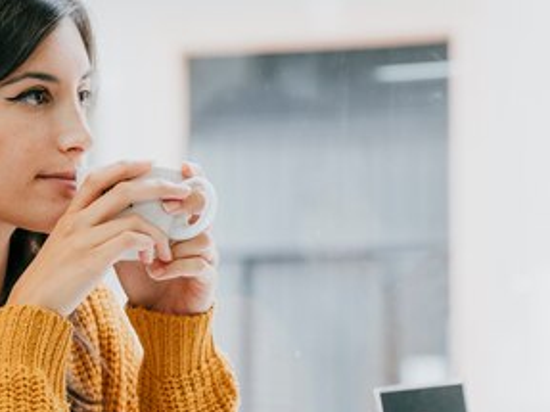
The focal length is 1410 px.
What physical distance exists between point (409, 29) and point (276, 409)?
1.72 metres

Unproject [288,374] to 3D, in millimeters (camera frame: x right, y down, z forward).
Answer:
(51, 629, 5256)

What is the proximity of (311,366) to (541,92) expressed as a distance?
56.7 inches

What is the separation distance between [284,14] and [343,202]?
46.3 inches

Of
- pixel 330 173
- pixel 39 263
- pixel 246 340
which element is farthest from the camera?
pixel 330 173

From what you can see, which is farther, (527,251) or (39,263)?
(527,251)

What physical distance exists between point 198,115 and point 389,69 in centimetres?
172

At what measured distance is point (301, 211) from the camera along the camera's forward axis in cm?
544

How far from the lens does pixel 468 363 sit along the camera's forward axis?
5.60 meters

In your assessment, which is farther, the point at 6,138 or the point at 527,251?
the point at 527,251

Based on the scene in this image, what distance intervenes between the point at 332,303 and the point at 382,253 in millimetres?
390

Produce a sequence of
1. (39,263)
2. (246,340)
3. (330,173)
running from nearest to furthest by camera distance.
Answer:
(39,263)
(246,340)
(330,173)

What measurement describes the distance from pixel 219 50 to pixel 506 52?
118cm

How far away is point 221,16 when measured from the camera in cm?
604

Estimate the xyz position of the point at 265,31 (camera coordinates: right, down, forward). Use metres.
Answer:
(-0.04, -0.74, 6.02)

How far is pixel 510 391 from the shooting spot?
5.36m

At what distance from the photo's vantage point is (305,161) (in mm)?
5449

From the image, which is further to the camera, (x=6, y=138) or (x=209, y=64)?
(x=209, y=64)

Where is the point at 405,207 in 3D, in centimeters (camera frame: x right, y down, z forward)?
(50, 1, 547)

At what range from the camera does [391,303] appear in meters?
5.35

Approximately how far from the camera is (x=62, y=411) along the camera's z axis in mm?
1264

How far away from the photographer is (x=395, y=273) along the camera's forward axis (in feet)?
18.3

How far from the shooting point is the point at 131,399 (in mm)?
1543
